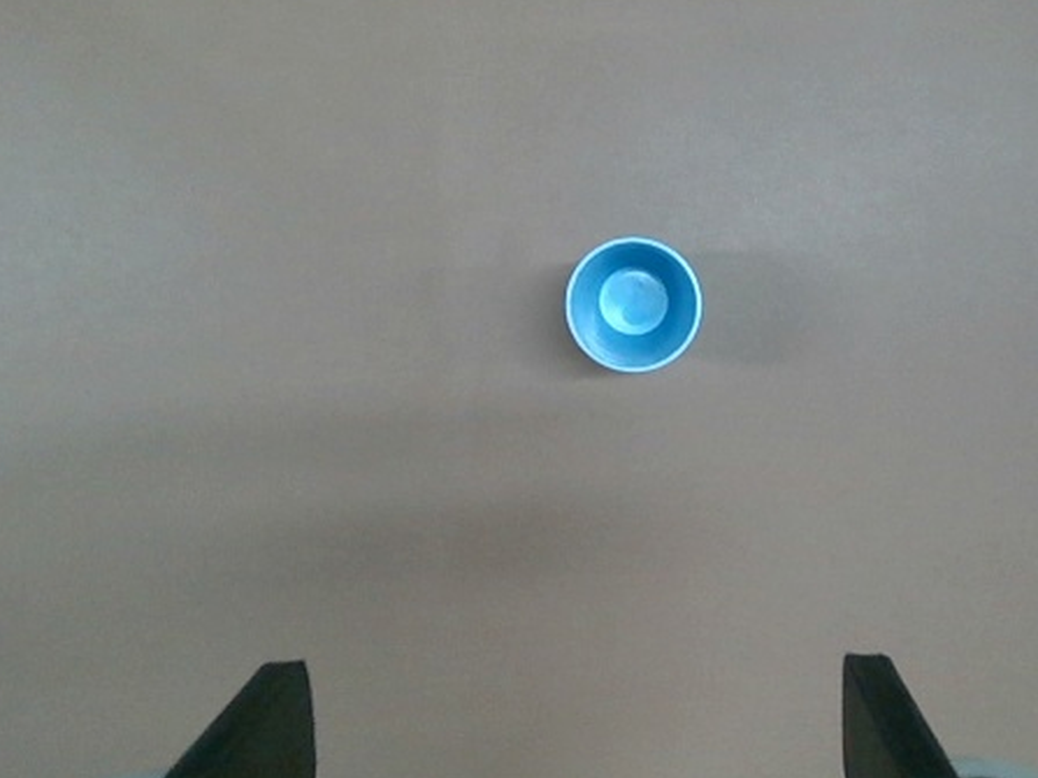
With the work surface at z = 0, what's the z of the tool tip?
Around 46.7 cm
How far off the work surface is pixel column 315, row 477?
Around 0.0 cm
